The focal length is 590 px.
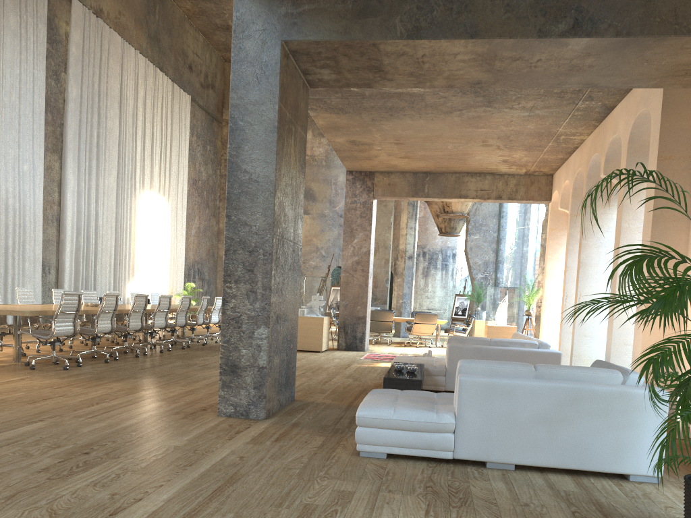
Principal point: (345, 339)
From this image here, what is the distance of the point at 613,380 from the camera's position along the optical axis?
400 cm

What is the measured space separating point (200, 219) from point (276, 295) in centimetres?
2104

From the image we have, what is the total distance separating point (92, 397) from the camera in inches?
231

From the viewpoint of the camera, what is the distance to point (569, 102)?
309 inches

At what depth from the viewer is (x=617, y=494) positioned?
11.9 feet

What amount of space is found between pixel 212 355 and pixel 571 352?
20.0 feet

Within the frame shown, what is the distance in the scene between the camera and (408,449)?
4.12 m

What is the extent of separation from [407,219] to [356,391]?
12.3 metres

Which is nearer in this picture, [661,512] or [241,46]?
[661,512]

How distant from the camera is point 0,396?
5665 mm

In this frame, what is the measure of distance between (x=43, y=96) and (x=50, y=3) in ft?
8.17

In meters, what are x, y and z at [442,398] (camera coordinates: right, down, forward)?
(0.75, 0.46, 4.59)

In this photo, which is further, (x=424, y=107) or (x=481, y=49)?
(x=424, y=107)

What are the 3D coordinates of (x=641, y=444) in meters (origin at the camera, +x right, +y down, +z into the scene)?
(1.94, 0.69, 3.88)

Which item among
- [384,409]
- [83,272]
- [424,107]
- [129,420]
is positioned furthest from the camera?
[83,272]

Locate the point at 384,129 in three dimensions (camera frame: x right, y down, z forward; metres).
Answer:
(0.62, -3.36, 9.51)

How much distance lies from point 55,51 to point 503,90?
42.4 ft

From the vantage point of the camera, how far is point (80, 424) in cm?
471

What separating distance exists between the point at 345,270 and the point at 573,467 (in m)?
9.28

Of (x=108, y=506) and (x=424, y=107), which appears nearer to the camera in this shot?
(x=108, y=506)

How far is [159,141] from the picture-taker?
20705 millimetres

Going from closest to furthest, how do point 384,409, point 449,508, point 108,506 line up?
point 108,506, point 449,508, point 384,409

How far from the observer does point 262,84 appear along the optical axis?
5.08m
